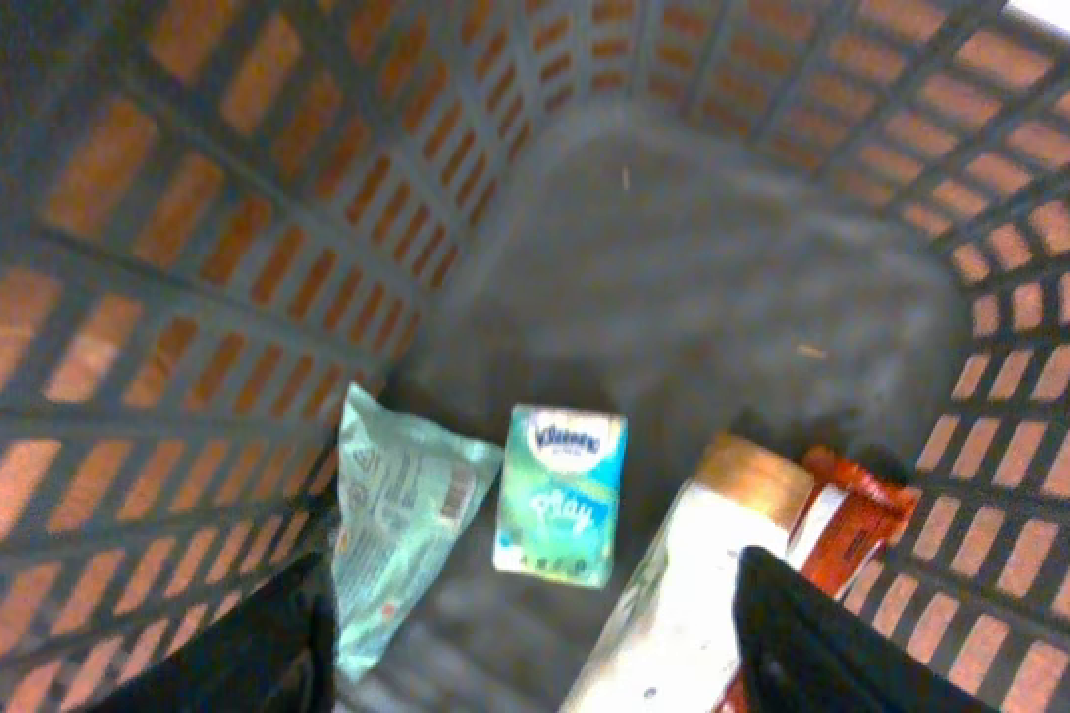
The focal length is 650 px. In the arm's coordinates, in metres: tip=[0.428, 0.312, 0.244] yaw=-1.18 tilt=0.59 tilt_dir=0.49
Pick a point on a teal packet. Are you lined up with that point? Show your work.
Teal packet: at (565, 444)
Going straight down, the gripper lands at: (564, 492)
Error right in the image ≈ 0.000 m
Error up in the image ≈ 0.021 m
Image right, in the arm's axes = (cos(yaw), sin(yaw)) = (cos(-1.18), sin(-1.18)) = (0.381, -0.925)
Image up, in the arm's axes = (-sin(yaw), cos(yaw)) = (0.925, 0.381)
Move = error right × image right + error up × image up = 0.000 × (0.381, -0.925) + 0.021 × (0.925, 0.381) = (0.019, 0.008) m
Target = tip + move = (0.428, 0.312) + (0.019, 0.008) = (0.447, 0.320) m
Distance to move = √(0.019² + 0.008²) = 0.021 m
Lined up (within 0.02 m)? 0.021 ≥ 0.02, so no
